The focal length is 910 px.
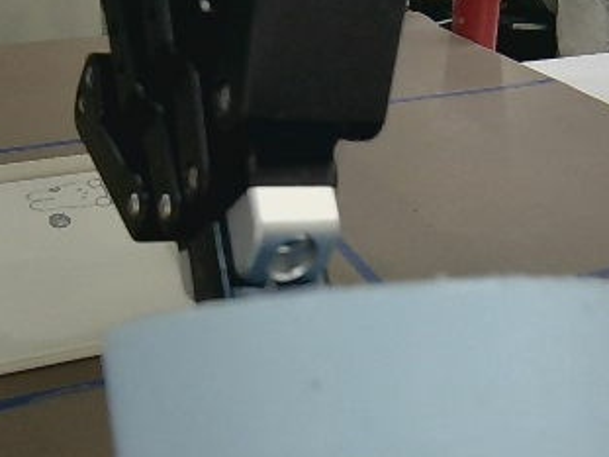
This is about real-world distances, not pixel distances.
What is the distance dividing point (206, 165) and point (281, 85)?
2.2 centimetres

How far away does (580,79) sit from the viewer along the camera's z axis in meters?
1.41

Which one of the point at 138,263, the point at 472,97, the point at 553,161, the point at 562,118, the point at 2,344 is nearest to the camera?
the point at 2,344

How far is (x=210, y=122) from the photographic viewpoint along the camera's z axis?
158 mm

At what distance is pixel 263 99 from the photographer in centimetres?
14.7

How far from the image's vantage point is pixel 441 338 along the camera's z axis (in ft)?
0.33

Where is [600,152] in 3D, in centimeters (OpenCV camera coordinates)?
(27.7, -7.2, 84.7)

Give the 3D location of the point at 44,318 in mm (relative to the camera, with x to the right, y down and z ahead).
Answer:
(-167, 58, 581)

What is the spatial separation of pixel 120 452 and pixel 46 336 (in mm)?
469

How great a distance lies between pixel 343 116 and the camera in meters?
0.15

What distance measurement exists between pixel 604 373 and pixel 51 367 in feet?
1.52

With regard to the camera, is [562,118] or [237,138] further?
[562,118]

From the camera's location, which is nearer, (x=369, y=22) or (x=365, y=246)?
(x=369, y=22)

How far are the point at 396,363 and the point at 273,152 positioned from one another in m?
0.06

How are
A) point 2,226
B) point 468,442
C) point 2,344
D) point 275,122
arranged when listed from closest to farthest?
1. point 468,442
2. point 275,122
3. point 2,344
4. point 2,226

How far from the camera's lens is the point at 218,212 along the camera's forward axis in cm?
16.2

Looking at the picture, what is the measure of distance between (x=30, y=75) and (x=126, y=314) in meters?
0.58

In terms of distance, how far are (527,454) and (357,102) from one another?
0.228 ft

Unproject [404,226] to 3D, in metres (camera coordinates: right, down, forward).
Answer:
(0.078, -0.001, 0.704)

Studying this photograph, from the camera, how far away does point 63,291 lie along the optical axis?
0.61 meters

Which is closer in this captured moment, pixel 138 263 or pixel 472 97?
pixel 138 263

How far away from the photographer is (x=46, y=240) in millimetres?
682

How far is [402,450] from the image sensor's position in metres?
0.10
